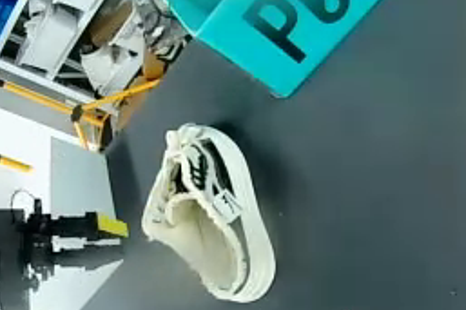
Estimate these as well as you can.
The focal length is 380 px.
From the lens, the shoe seen at [203, 213] is about 0.421 metres away.
From the image, the width of the shoe seen at [203, 213] is estimated at 0.133 metres.
